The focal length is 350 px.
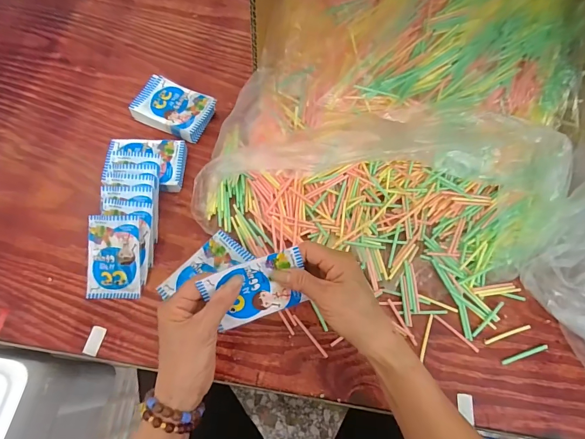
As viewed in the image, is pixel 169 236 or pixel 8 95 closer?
pixel 169 236

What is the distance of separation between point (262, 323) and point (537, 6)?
532mm

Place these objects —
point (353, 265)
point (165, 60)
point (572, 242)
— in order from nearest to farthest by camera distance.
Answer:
point (353, 265) → point (572, 242) → point (165, 60)

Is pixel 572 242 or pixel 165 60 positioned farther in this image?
pixel 165 60

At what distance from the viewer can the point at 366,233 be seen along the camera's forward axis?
46.1 cm

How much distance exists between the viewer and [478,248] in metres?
0.45

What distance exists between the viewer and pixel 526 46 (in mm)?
450

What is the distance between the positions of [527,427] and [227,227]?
1.386 ft

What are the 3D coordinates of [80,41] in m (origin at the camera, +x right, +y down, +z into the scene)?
(-0.364, -0.305, 0.601)

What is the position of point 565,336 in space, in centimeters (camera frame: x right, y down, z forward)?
(32.9, 14.1, 42.1)

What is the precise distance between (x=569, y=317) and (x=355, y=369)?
25.6 centimetres

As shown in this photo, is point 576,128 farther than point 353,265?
Yes

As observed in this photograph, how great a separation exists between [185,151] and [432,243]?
0.36 meters

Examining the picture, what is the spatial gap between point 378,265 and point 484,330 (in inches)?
5.75

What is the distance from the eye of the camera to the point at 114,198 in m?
0.44

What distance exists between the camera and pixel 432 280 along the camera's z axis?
0.45 m

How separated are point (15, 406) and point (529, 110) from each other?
2.310 ft

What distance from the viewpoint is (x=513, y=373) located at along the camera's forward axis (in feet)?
1.35

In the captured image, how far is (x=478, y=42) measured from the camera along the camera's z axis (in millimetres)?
463

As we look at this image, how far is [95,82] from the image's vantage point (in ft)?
1.86

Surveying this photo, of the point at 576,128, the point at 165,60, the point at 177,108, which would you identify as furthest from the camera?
the point at 165,60

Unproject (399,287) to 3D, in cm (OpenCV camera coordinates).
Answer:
(13.5, 8.6, 44.2)

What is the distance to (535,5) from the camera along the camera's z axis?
0.45 metres
